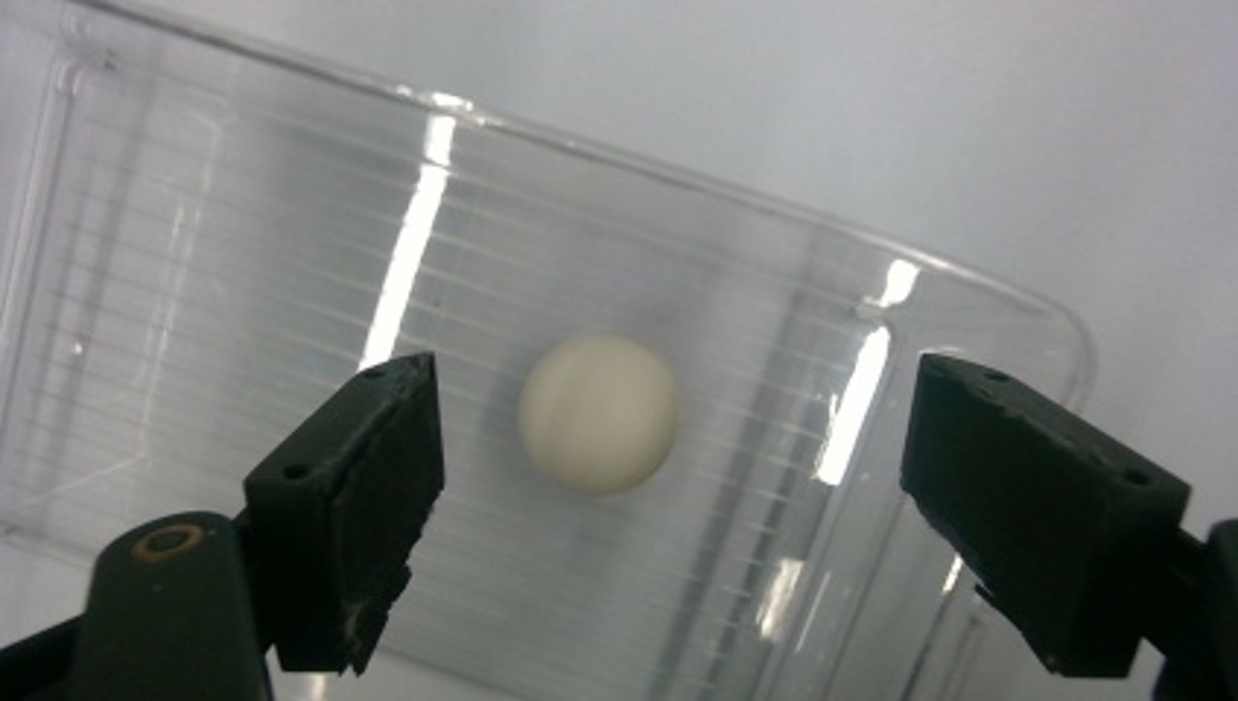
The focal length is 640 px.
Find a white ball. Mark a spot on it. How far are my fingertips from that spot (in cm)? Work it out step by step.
Where the fingertips would meet: pixel (673, 392), depth ≈ 11.4 cm
White ball: pixel (600, 401), depth ≈ 16.3 cm
Forward = object depth − fingertip depth = 16.3 − 11.4 = 4.9 cm
Right of the fingertips ≈ -1.4 cm
Down from the fingertips ≈ 0.6 cm
Straight-line distance = √(forward² + right² + down²) = √(4.9² + (-1.4)² + 0.6²) = 5.1 cm
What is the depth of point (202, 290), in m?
0.195
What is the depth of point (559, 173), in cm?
18.6
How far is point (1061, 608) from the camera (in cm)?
7.0
